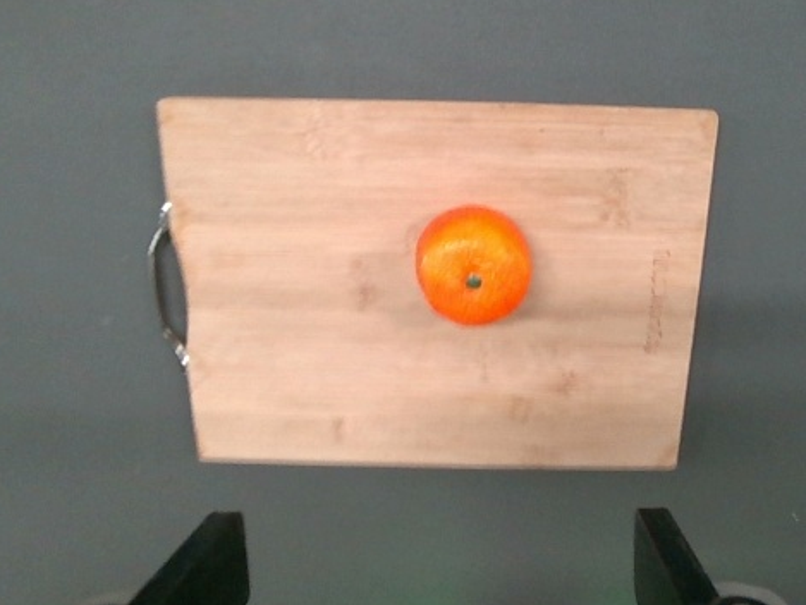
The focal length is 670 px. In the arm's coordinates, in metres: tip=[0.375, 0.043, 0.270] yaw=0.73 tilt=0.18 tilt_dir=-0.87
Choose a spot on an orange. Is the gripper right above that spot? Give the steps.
Orange: at (475, 265)
Going straight down, the gripper lands at: (467, 310)
Offset right in the picture ≈ 0.005 m
Offset up in the picture ≈ 0.025 m
Picture right, in the arm's axes = (cos(yaw), sin(yaw)) = (cos(0.73), sin(0.73)) = (0.745, 0.667)
Picture up, in the arm's axes = (-sin(yaw), cos(yaw)) = (-0.667, 0.745)
Move = offset right × picture right + offset up × picture up = 0.005 × (0.745, 0.667) + 0.025 × (-0.667, 0.745) = (-0.013, 0.022) m
Target = tip + move = (0.375, 0.043) + (-0.013, 0.022) = (0.362, 0.065) m
Distance to move = √((-0.013)² + 0.022²) = 0.026 m
Lined up (within 0.02 m)? 0.026 ≥ 0.02, so no
